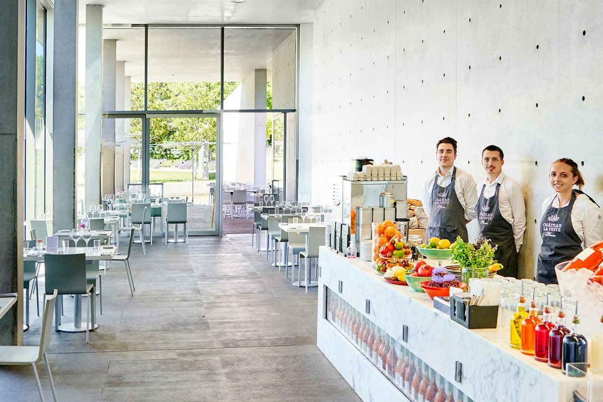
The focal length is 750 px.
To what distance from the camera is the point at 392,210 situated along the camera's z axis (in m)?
6.47

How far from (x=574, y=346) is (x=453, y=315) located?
98 centimetres

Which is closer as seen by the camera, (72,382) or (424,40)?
(72,382)

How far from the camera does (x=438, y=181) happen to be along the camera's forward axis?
7312 millimetres

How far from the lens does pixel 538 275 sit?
578 centimetres

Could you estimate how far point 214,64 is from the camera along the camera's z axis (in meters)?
17.5

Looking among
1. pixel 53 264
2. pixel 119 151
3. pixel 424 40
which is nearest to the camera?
pixel 53 264

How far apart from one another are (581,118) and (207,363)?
143 inches

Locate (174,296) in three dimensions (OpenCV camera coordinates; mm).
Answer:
(-1602, 1206, 9501)

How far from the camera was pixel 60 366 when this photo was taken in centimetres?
636

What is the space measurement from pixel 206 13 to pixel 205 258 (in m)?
5.93

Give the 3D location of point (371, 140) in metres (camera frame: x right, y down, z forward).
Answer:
(1.07, -0.93, 11.51)

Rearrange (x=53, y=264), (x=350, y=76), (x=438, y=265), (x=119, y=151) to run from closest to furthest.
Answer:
(x=438, y=265), (x=53, y=264), (x=350, y=76), (x=119, y=151)

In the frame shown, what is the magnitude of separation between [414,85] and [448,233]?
282cm

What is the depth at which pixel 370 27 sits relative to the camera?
38.3 feet

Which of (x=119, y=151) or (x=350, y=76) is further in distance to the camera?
(x=119, y=151)

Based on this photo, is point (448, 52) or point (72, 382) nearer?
point (72, 382)

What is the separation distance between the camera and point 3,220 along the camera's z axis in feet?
21.5

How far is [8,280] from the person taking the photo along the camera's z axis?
658cm

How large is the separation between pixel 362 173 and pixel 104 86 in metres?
11.4

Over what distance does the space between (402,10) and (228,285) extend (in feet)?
14.4

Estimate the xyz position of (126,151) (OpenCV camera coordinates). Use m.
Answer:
(-3.93, -1.11, 16.81)

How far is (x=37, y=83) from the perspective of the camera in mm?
12859
